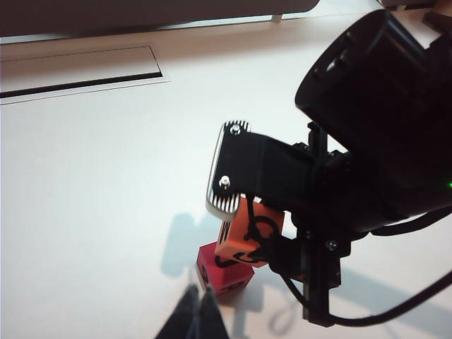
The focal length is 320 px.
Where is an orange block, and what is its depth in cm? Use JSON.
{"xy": [237, 227], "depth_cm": 30.0}
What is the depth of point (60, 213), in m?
0.44
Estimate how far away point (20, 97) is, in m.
0.54
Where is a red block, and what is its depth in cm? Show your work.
Pixel: (227, 275)
Edge pixels: (197, 256), (243, 287)
Apparent size = sqrt((243 - 197)^2 + (287 - 256)^2) = 55 px
Actual size ≈ 6.9 cm
Distance from the camera = focal length * actual size / apparent size = 320 * 6.9 / 55 = 40.1 cm
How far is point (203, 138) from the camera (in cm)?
55.1
